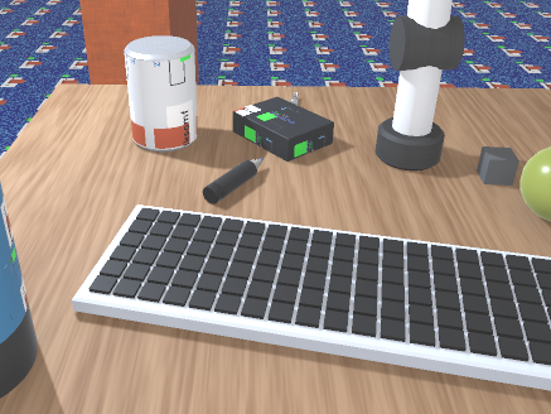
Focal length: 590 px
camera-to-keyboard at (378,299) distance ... 437 mm
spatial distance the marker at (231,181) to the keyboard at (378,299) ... 197 mm
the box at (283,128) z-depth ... 642 mm
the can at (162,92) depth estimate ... 605 mm
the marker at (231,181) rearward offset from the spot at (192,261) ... 107 mm
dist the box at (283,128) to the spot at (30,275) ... 303 mm
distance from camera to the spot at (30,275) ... 464 mm
